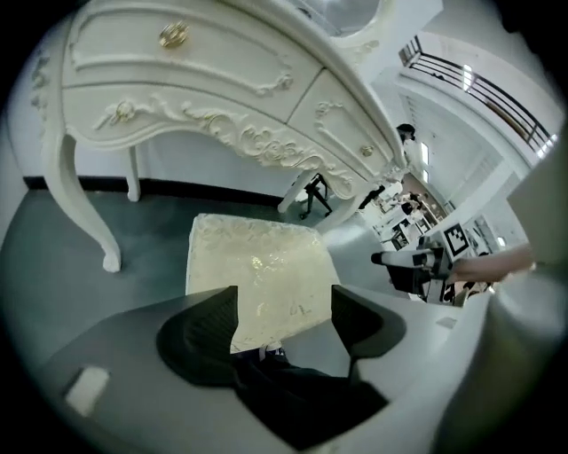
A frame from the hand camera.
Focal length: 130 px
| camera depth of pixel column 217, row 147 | 21.7 in |
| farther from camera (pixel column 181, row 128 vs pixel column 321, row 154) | Pixel column 321, row 154 |
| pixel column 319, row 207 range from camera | 56.4 in |
